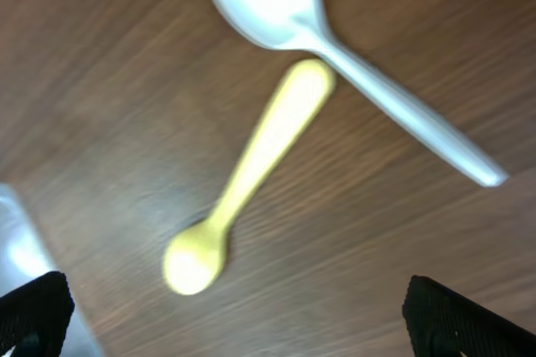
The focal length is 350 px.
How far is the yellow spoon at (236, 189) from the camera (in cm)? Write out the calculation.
True span ≈ 15.5 cm
Endpoints: (175, 290), (316, 60)
Span in pixels = √((316 − 175)² + (290 − 60)²) = 270 px
Distance from the camera = focal length × true span / span in pixels = 350 × 15.5 / 270 = 20.1 cm
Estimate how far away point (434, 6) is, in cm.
15.4
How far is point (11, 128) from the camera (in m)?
0.25
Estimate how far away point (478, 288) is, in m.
0.16
